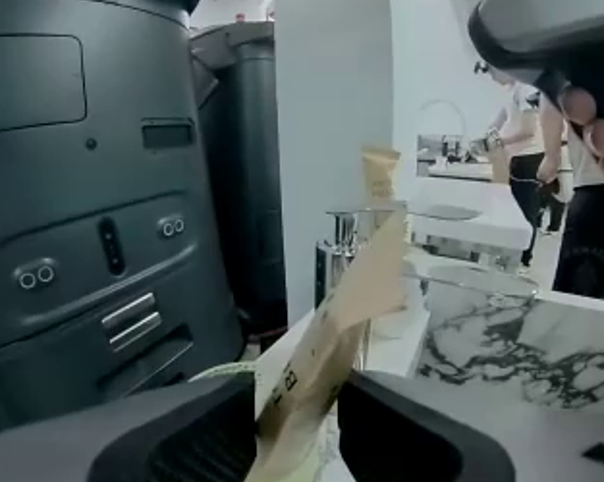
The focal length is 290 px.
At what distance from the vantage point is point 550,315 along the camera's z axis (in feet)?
0.953

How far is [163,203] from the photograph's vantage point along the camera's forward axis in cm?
46.5

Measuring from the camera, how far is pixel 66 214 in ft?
1.075

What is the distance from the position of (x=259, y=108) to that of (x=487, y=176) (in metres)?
1.545

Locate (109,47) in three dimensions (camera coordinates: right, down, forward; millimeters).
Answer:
(-280, -281, 324)

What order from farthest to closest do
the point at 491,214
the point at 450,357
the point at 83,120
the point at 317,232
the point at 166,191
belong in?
the point at 491,214 > the point at 317,232 > the point at 166,191 > the point at 450,357 > the point at 83,120

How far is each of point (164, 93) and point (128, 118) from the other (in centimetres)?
8.9

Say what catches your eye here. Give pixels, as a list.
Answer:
- tan paper wrapper (325, 378)

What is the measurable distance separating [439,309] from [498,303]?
7.9cm

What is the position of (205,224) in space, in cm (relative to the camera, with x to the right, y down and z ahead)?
(-19.7, -3.3, 57.5)

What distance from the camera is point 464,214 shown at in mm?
680

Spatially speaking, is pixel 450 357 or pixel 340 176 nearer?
pixel 450 357

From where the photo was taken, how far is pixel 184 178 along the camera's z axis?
50.2cm

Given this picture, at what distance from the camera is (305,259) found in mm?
645

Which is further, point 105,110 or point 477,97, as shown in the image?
point 477,97

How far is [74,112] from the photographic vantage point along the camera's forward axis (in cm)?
30.8

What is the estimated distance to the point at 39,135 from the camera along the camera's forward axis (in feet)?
0.907

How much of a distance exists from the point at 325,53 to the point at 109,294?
544 millimetres
